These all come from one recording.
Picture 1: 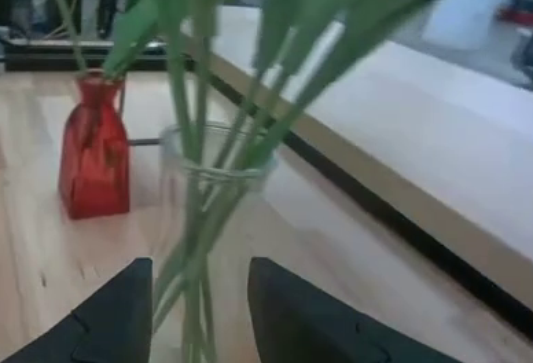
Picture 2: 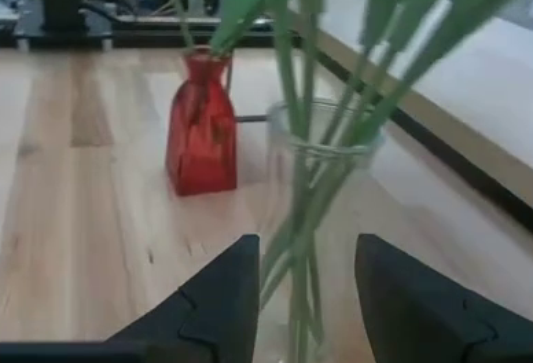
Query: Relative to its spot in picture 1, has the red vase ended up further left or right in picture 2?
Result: Right
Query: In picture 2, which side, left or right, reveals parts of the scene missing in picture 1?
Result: Left
